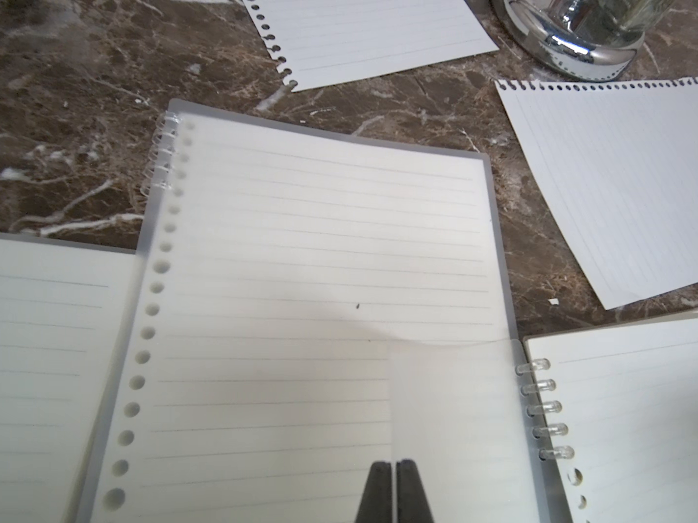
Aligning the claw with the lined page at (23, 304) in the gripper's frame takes 15 centimeters left and 2 centimeters up.
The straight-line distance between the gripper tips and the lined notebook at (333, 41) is 26 centimeters.
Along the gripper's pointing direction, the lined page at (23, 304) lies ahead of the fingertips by 6 centimeters.
